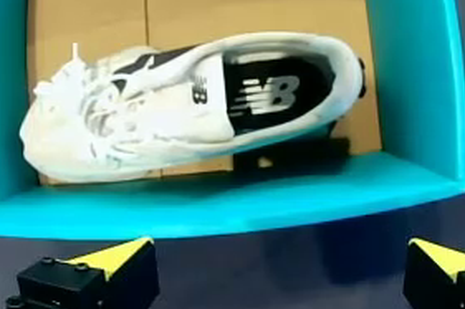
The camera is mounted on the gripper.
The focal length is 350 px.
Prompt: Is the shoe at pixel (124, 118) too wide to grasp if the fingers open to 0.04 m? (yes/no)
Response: Yes.

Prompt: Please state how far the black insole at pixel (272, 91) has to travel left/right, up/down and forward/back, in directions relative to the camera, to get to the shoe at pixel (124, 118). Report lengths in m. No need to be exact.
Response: left: 0.10 / down: 0.02 / back: 0.05

